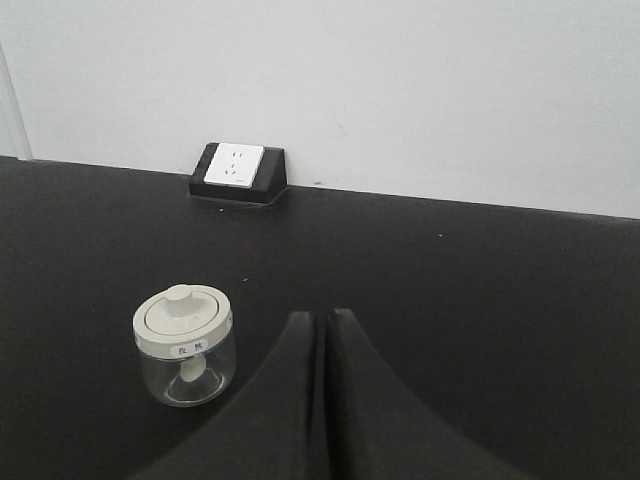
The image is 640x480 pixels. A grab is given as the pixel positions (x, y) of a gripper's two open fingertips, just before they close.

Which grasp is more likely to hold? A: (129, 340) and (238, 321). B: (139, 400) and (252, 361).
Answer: A

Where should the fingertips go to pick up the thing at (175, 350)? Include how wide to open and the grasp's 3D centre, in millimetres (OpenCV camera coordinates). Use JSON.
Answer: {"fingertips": [[129, 335], [236, 310]], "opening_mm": 90, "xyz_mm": [-117, 85, 427]}

